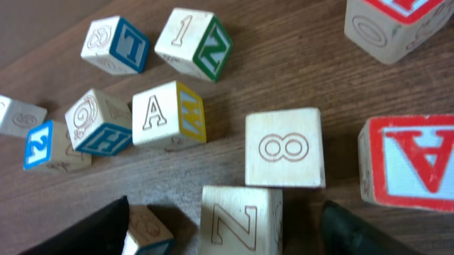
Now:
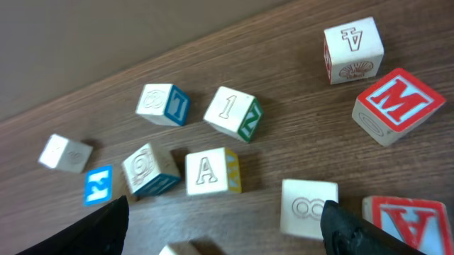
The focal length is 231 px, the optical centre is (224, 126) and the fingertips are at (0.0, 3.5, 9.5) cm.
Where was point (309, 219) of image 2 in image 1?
[282, 161]
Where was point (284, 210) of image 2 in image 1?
[248, 154]
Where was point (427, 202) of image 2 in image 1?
[451, 118]
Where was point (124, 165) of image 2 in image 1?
[65, 118]
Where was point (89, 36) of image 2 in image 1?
out of view
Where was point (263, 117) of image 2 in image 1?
[233, 50]
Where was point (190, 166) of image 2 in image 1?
[136, 109]
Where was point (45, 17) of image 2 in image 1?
out of view
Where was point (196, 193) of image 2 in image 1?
[142, 141]
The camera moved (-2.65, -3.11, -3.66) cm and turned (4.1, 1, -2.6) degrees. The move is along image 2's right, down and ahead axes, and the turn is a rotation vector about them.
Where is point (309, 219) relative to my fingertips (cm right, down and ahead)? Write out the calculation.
Same point in image 1: (282, 161)
Lens distortion: small
Corrected for the turn = (282, 161) rotated by (-4.1, -1, 2.6) degrees = (276, 180)
Parallax in y = 180 − 219 = -39 px
Pixels from centre = 180 − 126 = 54 px
Depth = (focal length × move down − pixels from centre × move ahead) / parallax = (231 × (-3.11) − 54 × (-3.66)) / (-39) = (-718.41 − (-197.64)) / (-39) = -520.77 / (-39) = 13.4 cm
Right of the camera = (x − centre x) × depth / focal length = (309 − 224) × 13.4 / 231 = 4.9 cm
Down from the camera = (y − centre y) × depth / focal length = (219 − 126) × 13.4 / 231 = 5.4 cm
From the fingertips = (right, down, depth) − fingertips = (4.9, 5.4, 13.4) − (0.0, 3.5, 9.5) = (4.9, 1.9, 3.9) cm
Between the fingers? no
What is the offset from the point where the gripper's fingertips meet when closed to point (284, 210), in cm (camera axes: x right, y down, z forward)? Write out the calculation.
Same point in image 1: (248, 154)
Lens distortion: small
Corrected for the turn = (248, 154) rotated by (-4.1, -1, 2.6) degrees = (242, 172)
Parallax in x = 242 − 284 = -42 px
Pixels from centre = 242 − 224 = 18 px
Depth = (focal length × move right − pixels from centre × move ahead) / parallax = (231 × (-2.65) − 18 × (-3.66)) / (-42) = (-612.15 − (-65.88)) / (-42) = -546.27 / (-42) = 13.0 cm
Right of the camera = (x − centre x) × depth / focal length = (284 − 224) × 13.0 / 231 = 3.4 cm
Down from the camera = (y − centre y) × depth / focal length = (210 − 126) × 13.0 / 231 = 4.7 cm
From the fingertips = (right, down, depth) − fingertips = (3.4, 4.7, 13.0) − (0.0, 3.5, 9.5) = (3.4, 1.2, 3.5) cm
Between the fingers? no
